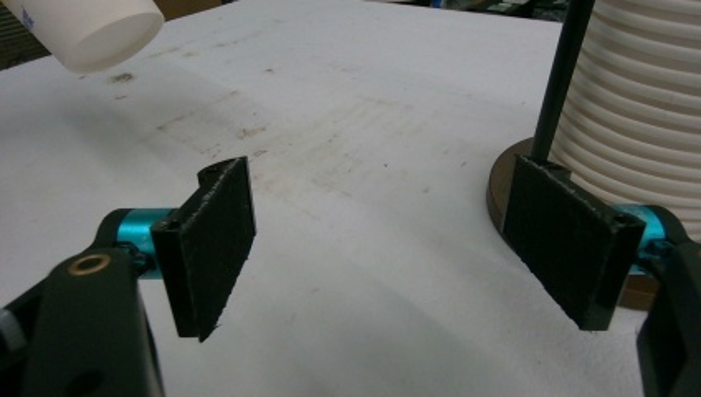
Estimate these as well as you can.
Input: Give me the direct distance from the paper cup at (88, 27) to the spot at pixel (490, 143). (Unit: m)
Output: 0.215 m
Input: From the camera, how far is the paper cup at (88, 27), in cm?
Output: 15.7 cm
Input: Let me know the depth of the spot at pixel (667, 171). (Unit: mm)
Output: 108 mm
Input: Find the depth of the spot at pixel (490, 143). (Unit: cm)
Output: 22.0 cm
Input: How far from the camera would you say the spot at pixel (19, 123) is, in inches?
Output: 12.0 in
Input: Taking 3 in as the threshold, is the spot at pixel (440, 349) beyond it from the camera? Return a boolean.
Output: true
